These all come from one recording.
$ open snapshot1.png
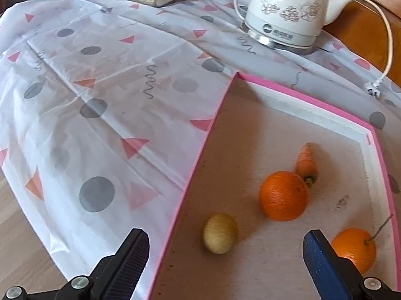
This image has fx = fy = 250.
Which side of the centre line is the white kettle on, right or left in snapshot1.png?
right

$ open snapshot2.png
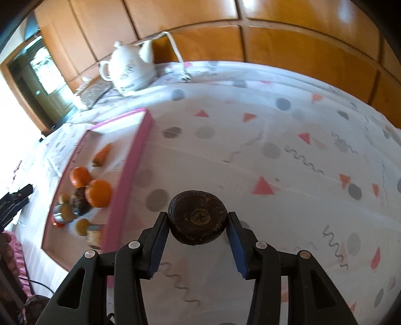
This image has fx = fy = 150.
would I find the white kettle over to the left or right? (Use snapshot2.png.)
left

